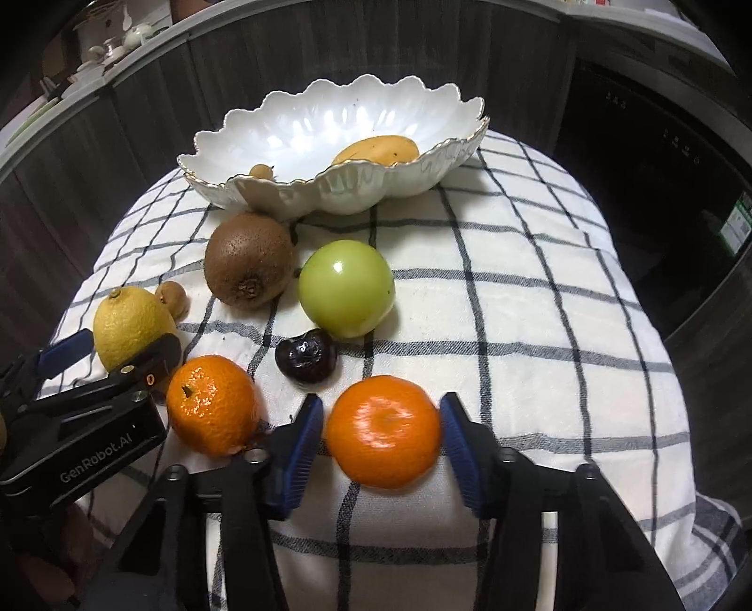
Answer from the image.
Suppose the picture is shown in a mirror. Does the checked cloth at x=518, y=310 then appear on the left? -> yes
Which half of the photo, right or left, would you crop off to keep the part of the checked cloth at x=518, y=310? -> left
